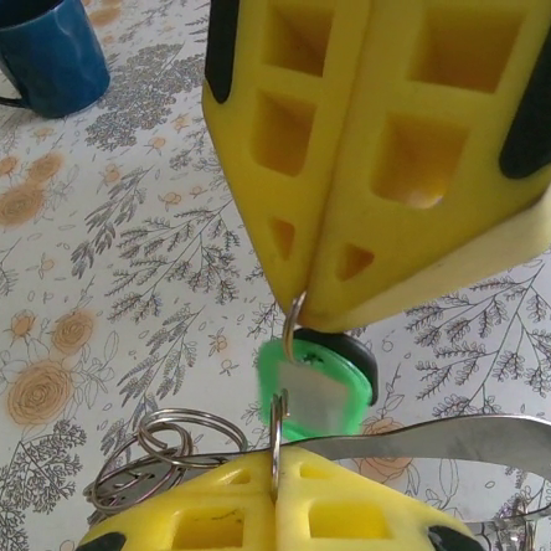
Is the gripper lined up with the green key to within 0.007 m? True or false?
false
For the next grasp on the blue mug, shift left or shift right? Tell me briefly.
Measured against the claw, the blue mug lies left.
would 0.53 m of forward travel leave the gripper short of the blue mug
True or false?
false
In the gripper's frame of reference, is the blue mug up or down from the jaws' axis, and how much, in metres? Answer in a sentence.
Seen from the wrist camera, the blue mug sits off the gripper axis vertically, at 0.08 m up.
